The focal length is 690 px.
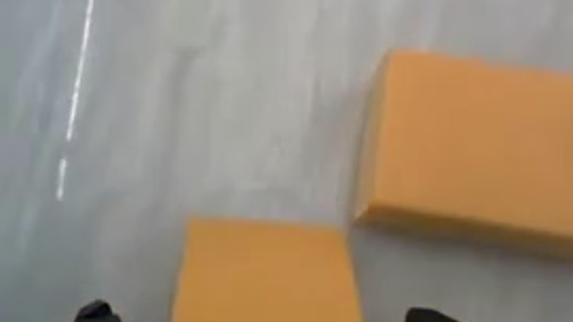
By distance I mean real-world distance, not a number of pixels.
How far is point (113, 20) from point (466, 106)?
71 millimetres

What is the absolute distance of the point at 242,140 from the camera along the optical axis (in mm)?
136

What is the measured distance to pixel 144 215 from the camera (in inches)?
5.11

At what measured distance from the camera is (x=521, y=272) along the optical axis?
137 mm

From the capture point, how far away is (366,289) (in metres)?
0.132

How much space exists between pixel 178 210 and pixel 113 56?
3.4 centimetres

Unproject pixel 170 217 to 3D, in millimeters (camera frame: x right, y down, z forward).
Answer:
(-23, 11, 130)

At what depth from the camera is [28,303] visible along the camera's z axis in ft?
0.401

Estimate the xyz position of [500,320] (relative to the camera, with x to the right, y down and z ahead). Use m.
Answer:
(0.040, 0.031, 0.134)

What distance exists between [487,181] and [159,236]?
0.197ft

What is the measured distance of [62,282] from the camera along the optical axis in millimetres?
124

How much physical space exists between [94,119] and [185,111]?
18mm

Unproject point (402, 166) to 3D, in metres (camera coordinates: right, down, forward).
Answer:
(0.020, 0.001, 0.122)

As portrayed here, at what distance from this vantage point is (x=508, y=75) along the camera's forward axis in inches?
5.16

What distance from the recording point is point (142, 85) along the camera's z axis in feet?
0.447

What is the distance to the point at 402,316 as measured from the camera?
0.431 feet

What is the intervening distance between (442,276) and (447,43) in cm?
4.8
